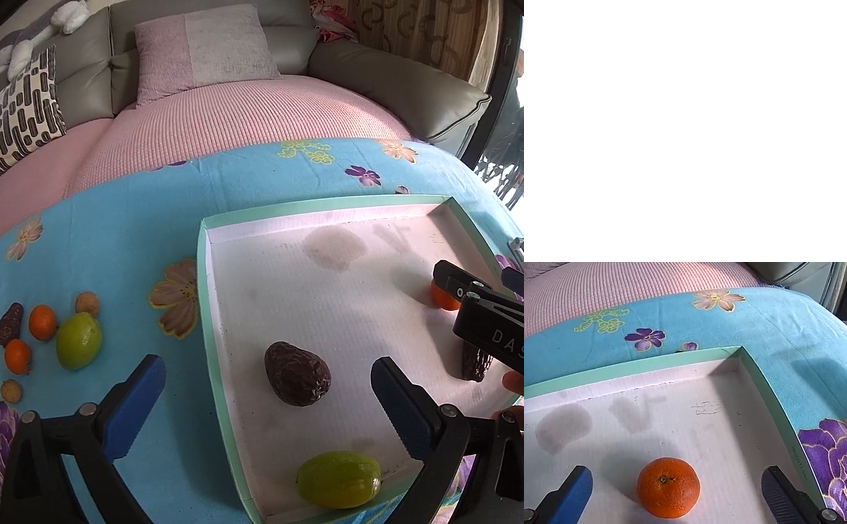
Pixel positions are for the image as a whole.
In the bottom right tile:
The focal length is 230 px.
**What is the distance between the orange seen at (x=667, y=487) and the spot at pixel (x=730, y=291), measured point to point?**
12.9 inches

**I want the one farther from the camera, the orange seen at (x=667, y=487) or the spot at pixel (x=618, y=481).**
the spot at pixel (x=618, y=481)

**Roughly how much farther back than the spot at pixel (x=620, y=461) is the spot at pixel (x=613, y=376)?**
1.3 inches

**What is the depth value of the spot at pixel (x=647, y=373)?**
7.8 inches

**The spot at pixel (x=730, y=291) closer than 6 inches to the lens? (yes/no)**
no

**How far is the spot at pixel (x=557, y=484) from where the picture was taken?**
5.7 inches

**I'd like the distance from the camera to the spot at pixel (x=757, y=455).**
6.4 inches

